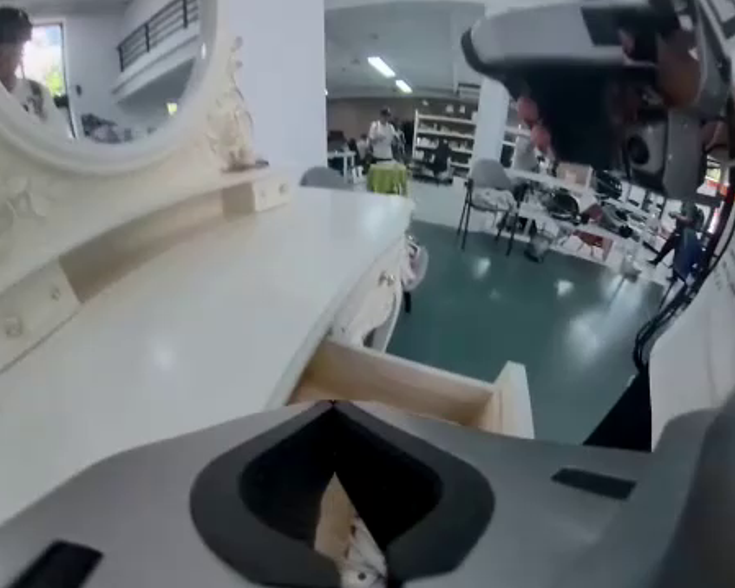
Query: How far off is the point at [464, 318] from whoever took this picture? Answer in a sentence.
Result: The distance between the lens and the point at [464, 318] is 143.1cm.
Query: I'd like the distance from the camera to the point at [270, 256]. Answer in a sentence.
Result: In this image, the depth of the point at [270, 256] is roughly 35.4cm.
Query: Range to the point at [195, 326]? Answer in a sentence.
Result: Along the camera's viewing axis, the point at [195, 326] is 22.3cm out.
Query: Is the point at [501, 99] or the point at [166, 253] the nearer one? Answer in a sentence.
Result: In the comparison between the point at [501, 99] and the point at [166, 253], the closer to the camera is the point at [166, 253].
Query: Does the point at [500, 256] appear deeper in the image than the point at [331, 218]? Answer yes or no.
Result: Yes.
